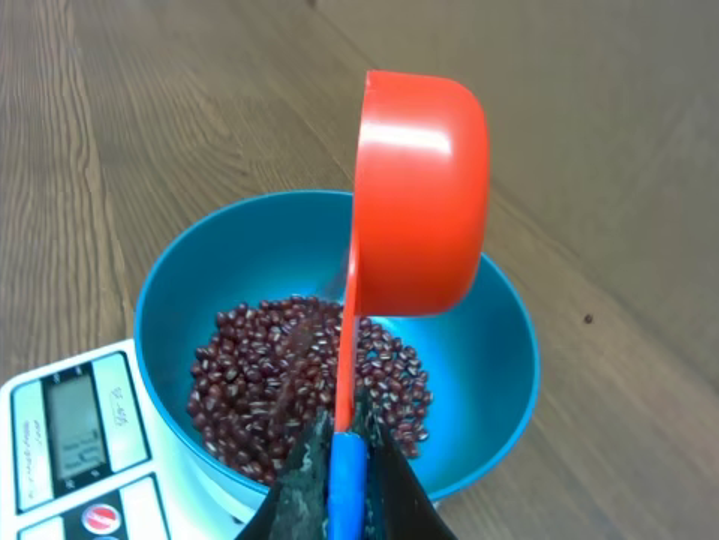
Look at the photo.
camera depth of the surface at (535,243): 0.46 m
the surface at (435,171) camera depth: 0.10 m
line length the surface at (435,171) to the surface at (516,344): 0.14 m
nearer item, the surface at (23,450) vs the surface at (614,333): the surface at (23,450)
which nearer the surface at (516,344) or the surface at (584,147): the surface at (516,344)
